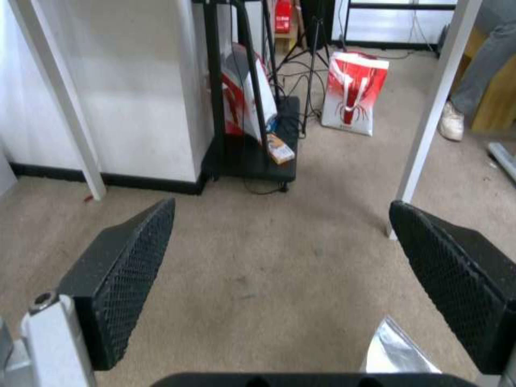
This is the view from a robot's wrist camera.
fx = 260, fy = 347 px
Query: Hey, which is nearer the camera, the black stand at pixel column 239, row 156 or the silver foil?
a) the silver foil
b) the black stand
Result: a
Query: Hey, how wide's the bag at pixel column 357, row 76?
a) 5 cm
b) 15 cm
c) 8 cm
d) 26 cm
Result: d
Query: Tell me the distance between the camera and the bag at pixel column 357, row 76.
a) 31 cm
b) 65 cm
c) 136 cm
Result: c
